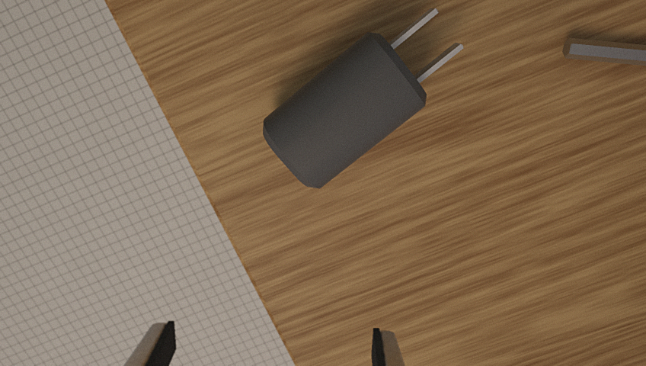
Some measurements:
[INFO] the plug located at 349,107 side relative to gripper (left/right): Right
[INFO] gripper approach distance the driver bit located at 605,51: 7.4 centimetres
[INFO] lateral correction for the driver bit located at 605,51: Right 9.7 centimetres
[INFO] in-plane offset from the tool axis to pixel 620,32: Right 10.3 centimetres; up 5.8 centimetres
[INFO] gripper advance to level with the plug located at 349,107: 5.4 centimetres
[INFO] fingertip move to pixel 363,11: Right 2.2 centimetres; up 6.4 centimetres; forward 7.7 centimetres
[INFO] vertical fingertip jog to pixel 280,0 in wrist frame: Up 6.8 centimetres
